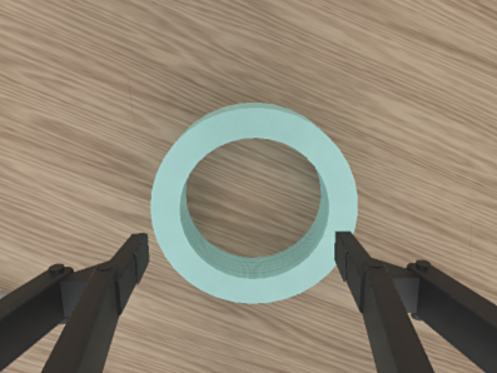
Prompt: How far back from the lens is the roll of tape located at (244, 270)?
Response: 23.2 centimetres.

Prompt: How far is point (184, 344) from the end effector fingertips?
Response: 12.9 centimetres.

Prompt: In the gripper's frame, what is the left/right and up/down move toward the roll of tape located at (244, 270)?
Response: Right: 0.1 centimetres, then down: 4.2 centimetres.

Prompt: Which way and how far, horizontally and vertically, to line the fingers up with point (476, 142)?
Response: Right: 12.8 centimetres, then up: 2.6 centimetres.

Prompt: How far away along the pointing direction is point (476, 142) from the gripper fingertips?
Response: 7.4 centimetres.

